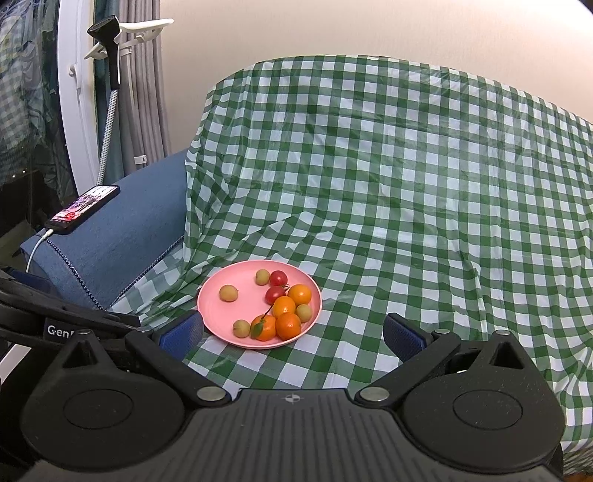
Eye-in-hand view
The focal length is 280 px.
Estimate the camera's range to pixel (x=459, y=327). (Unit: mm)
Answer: approximately 388 mm
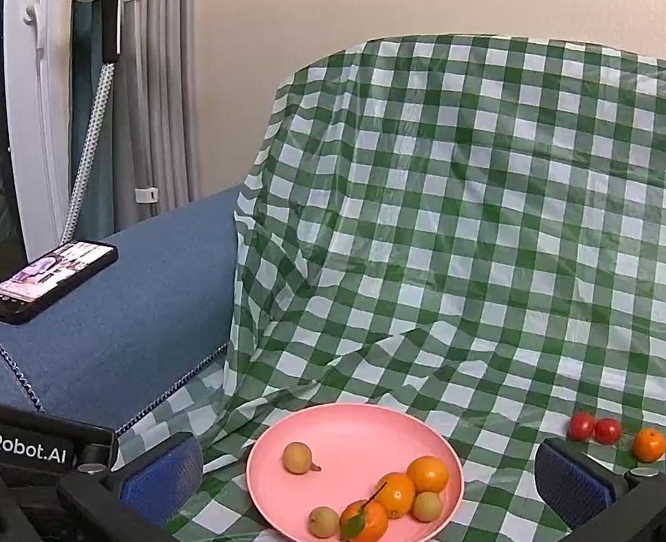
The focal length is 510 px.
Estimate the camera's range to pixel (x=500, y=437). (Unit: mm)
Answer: approximately 522 mm
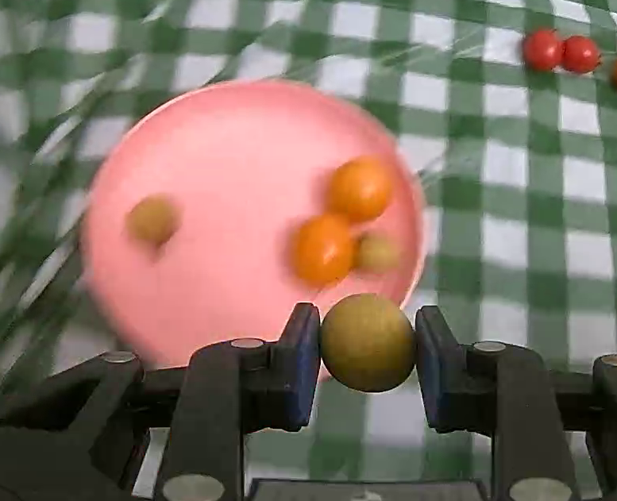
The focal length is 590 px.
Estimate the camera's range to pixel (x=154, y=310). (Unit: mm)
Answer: approximately 333 mm
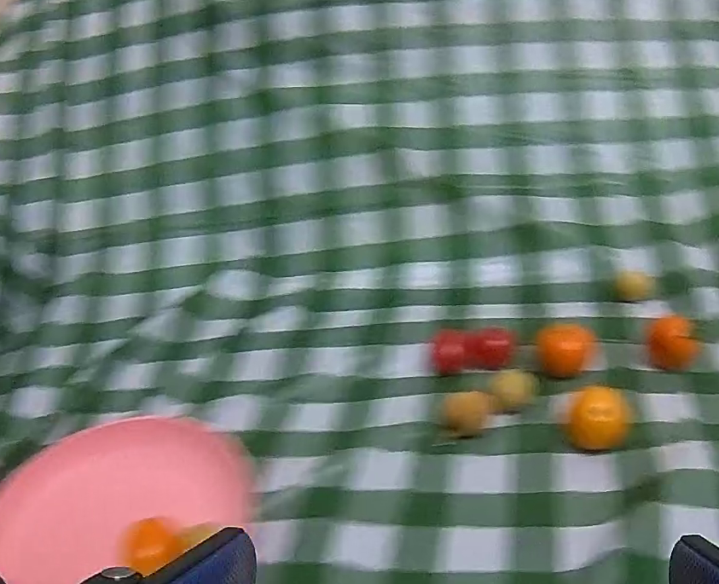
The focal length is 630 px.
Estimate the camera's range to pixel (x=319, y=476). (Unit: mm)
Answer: approximately 381 mm
